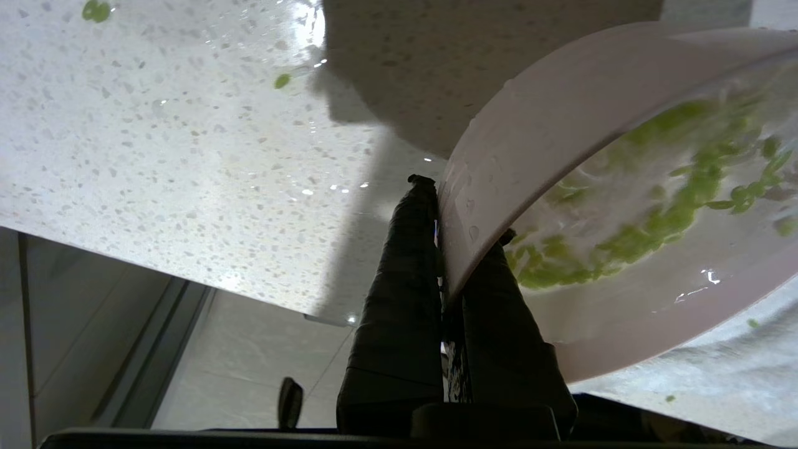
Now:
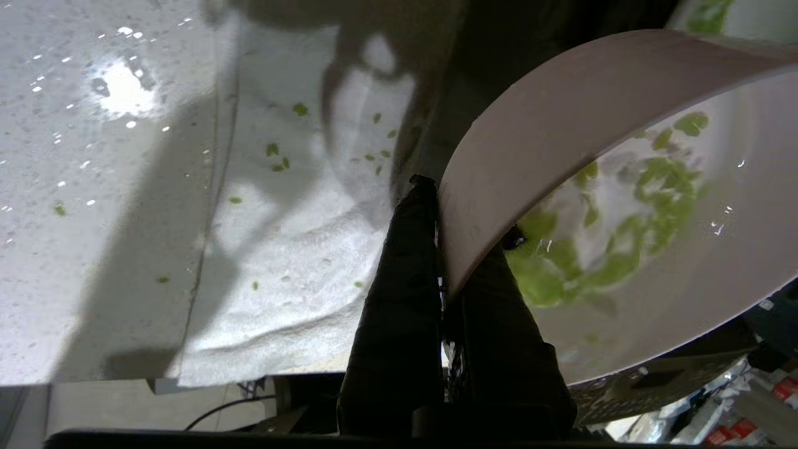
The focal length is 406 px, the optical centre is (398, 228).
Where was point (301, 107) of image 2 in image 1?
out of view
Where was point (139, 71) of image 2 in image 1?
out of view
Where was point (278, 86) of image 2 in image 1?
out of view
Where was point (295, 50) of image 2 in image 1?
out of view
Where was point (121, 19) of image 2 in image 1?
out of view
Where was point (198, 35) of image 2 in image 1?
out of view
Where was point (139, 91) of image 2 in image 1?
out of view
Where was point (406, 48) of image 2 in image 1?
out of view
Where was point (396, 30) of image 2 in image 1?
out of view
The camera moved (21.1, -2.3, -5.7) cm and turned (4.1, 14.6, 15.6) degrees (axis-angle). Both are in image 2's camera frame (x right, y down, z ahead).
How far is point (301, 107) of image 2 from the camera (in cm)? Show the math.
In image 1: out of view, so can't triangulate
Depth by eye ≈ 28.3 cm
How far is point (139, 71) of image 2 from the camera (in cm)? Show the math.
In image 1: out of view, so can't triangulate
Depth by eye ≈ 24.1 cm
